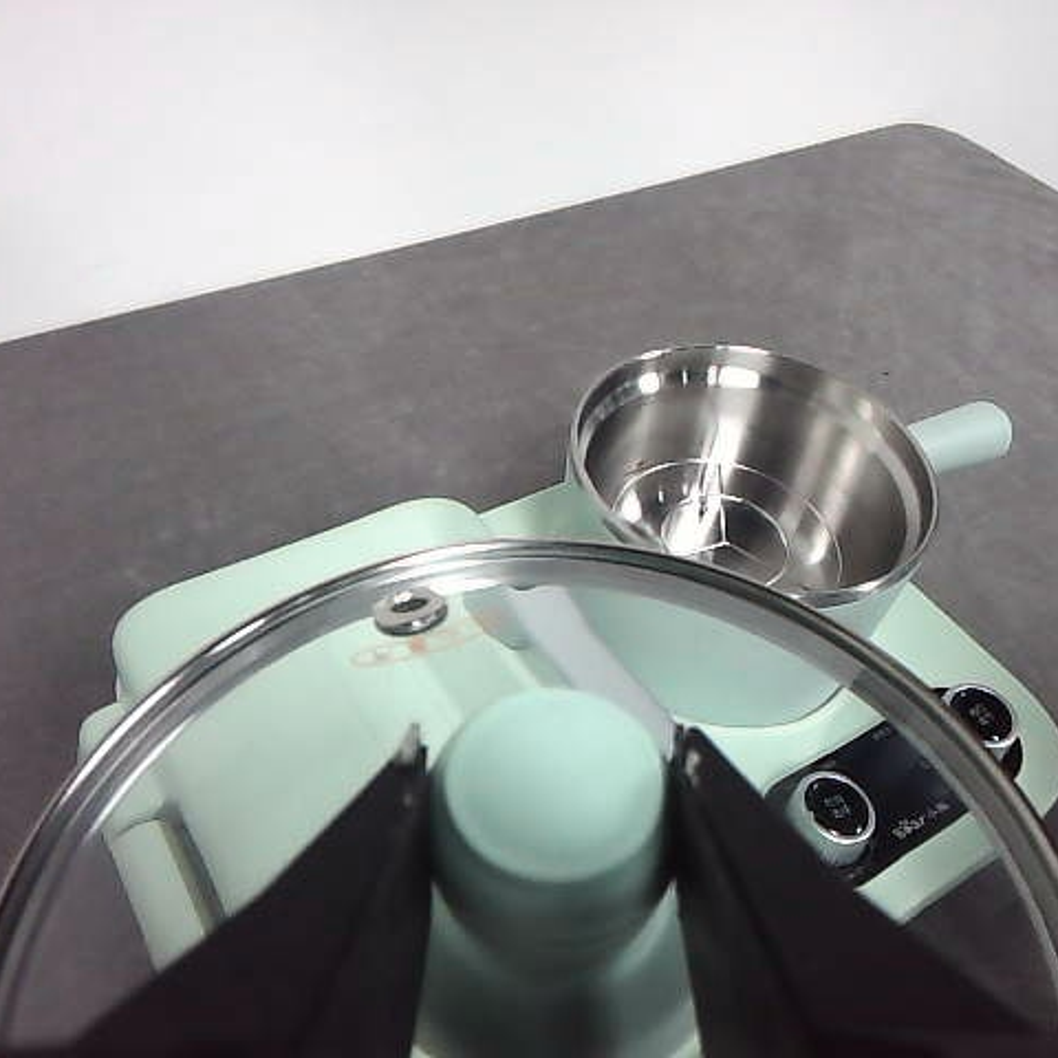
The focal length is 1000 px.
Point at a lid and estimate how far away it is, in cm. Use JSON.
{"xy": [435, 805], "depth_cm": 10.8}
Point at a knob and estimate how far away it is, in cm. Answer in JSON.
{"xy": [832, 810], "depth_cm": 39.1}
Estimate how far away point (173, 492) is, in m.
0.570
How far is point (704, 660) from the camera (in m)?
0.401
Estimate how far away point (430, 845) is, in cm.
11.3
